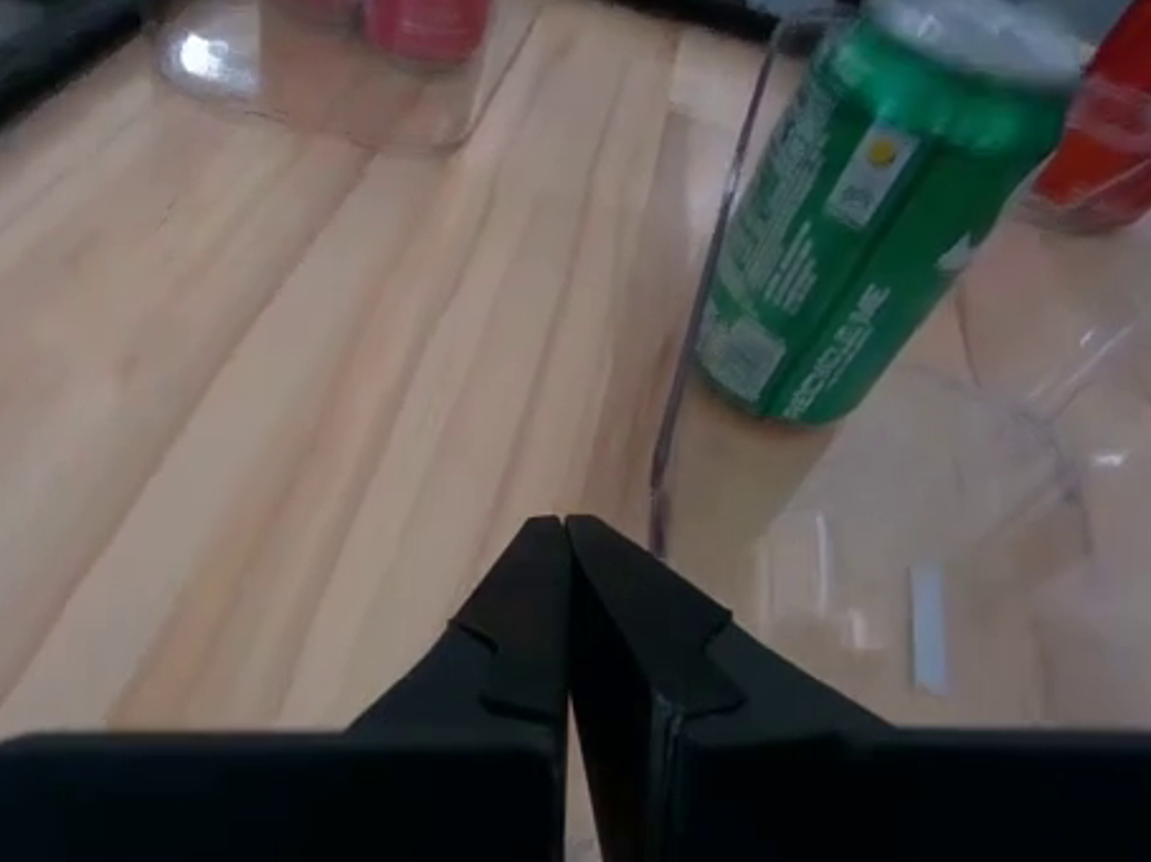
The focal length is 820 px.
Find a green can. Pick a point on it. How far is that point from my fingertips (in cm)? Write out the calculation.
Where the fingertips would meet: pixel (553, 558), depth ≈ 11.0 cm
Green can: pixel (919, 128), depth ≈ 20.0 cm
Ahead = object depth − fingertip depth = 20.0 − 11.0 = 9.0 cm
Right of the fingertips ≈ 9.8 cm
Down from the fingertips ≈ -8.9 cm
Total distance = √(ahead² + right² + down²) = √(9.0² + 9.8² + (-8.9)²) = 16.0 cm
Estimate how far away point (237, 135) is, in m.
0.343
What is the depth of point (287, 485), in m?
0.233
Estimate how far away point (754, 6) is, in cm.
49.0
